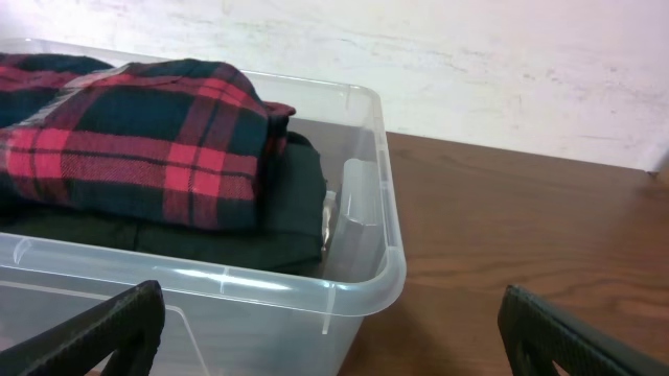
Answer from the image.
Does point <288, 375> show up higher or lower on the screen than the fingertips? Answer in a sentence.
In the 2D image, point <288, 375> appears lower than the fingertips.
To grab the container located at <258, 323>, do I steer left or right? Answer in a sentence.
Horizontally, the container located at <258, 323> is offset from the gripper to the left.
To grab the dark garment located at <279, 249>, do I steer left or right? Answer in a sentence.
Horizontally, the dark garment located at <279, 249> is offset from the gripper to the left.
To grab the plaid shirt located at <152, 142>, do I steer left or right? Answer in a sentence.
Horizontally, the plaid shirt located at <152, 142> is offset from the gripper to the left.
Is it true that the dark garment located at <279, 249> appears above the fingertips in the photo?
Yes.
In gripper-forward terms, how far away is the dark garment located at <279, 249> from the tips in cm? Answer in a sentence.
Projected onto the approach axis, the distance from the fingertips to the dark garment located at <279, 249> comes to 9.8 cm.
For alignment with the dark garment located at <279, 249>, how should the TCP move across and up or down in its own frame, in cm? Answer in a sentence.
In the end effector's frame, pointing the fingers straight at the dark garment located at <279, 249> calls for a shift of 3.2 cm to the left and 4.8 cm down.
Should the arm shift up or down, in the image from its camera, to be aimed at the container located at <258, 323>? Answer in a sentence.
For the jaws to point directly at the container located at <258, 323>, the camera frame direction is down.
